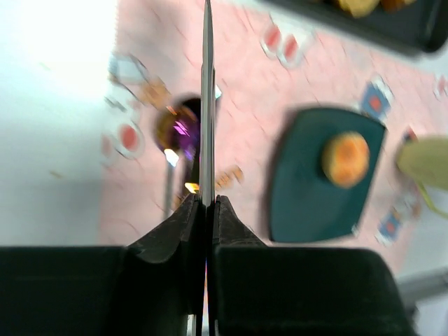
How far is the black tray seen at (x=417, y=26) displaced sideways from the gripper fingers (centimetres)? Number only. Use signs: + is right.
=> +28.6
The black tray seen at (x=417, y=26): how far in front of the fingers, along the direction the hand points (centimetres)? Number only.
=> 32.5
